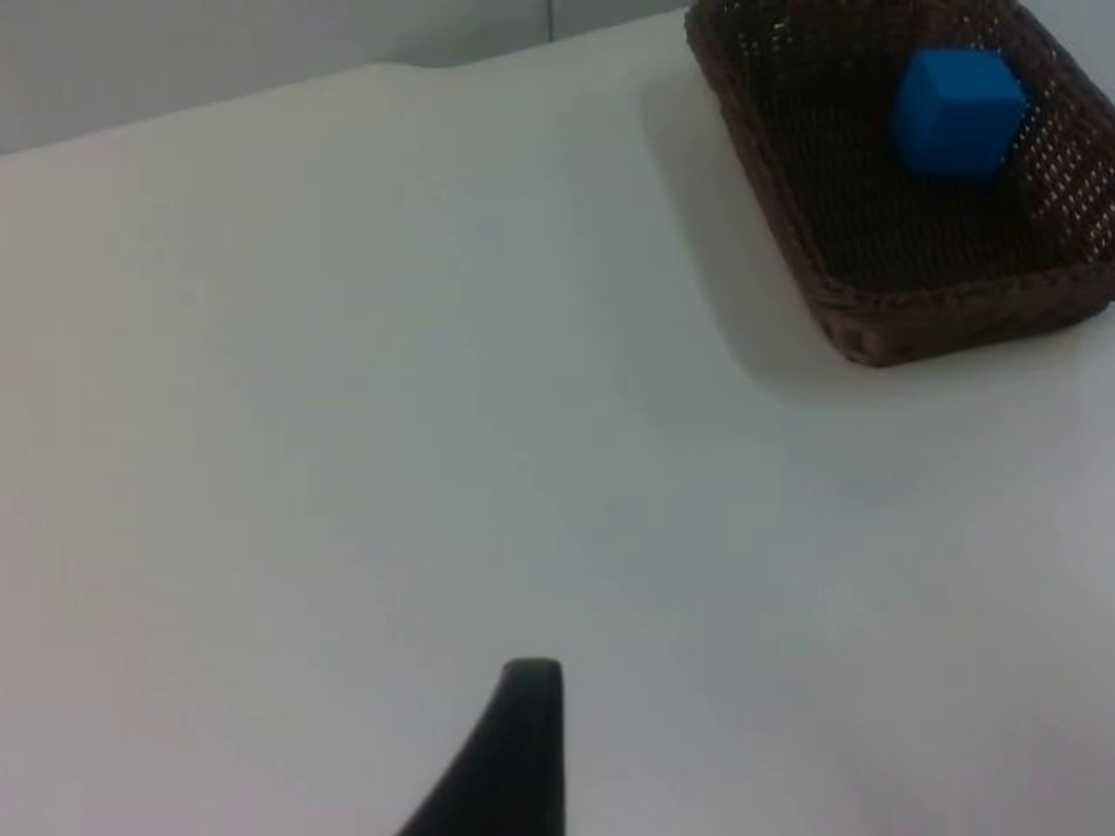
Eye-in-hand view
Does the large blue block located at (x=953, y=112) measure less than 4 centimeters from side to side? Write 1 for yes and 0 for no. 0
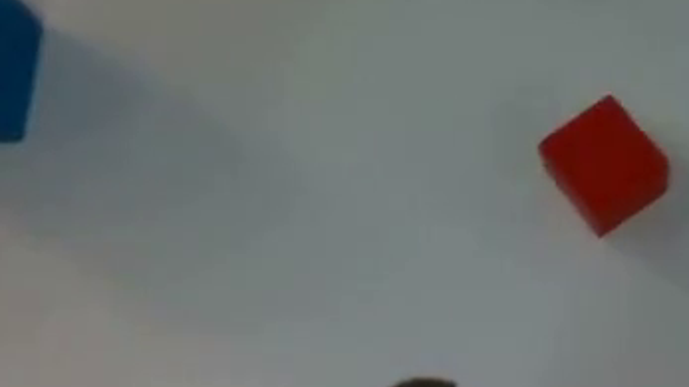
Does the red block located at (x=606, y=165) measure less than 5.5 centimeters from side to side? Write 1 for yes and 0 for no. 1
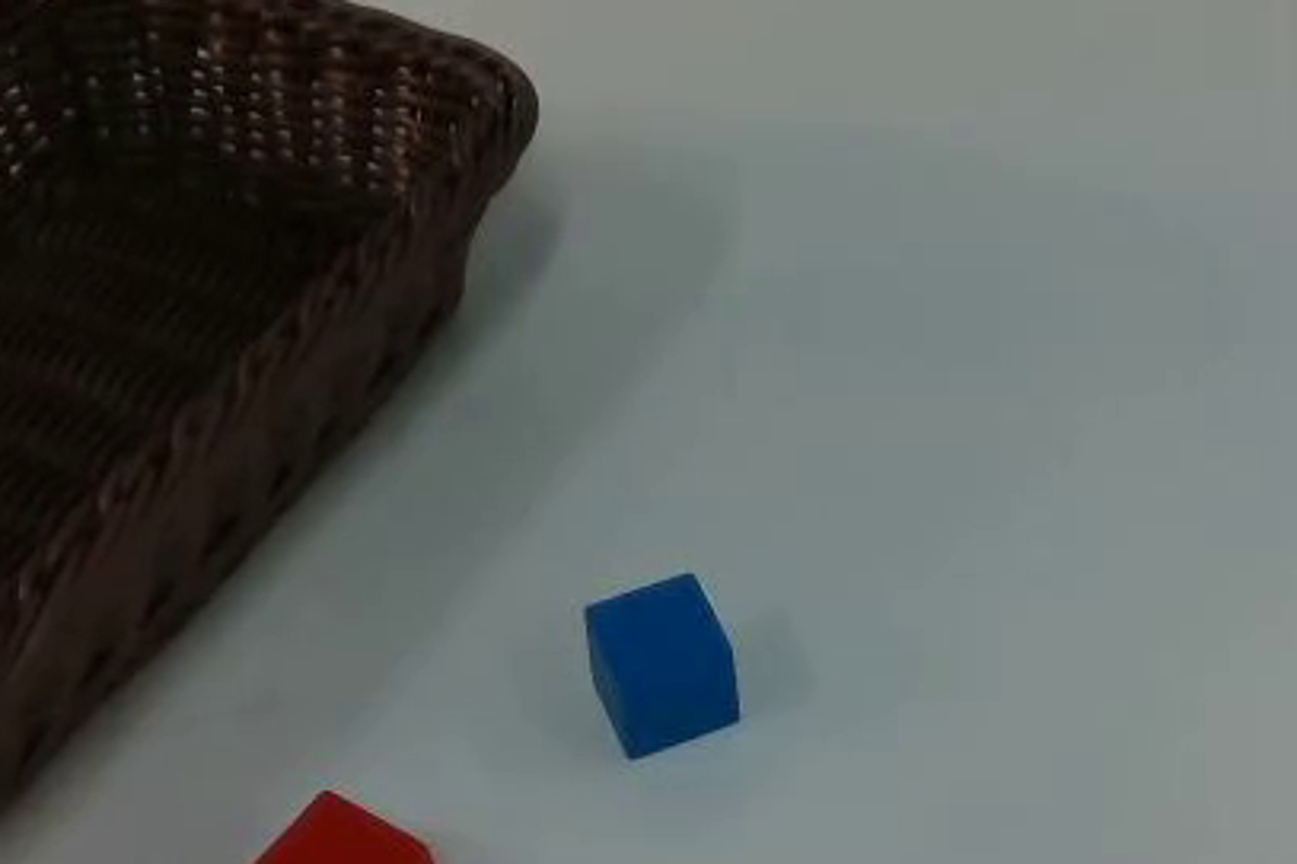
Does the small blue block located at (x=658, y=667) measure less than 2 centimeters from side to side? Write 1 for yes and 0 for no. 0
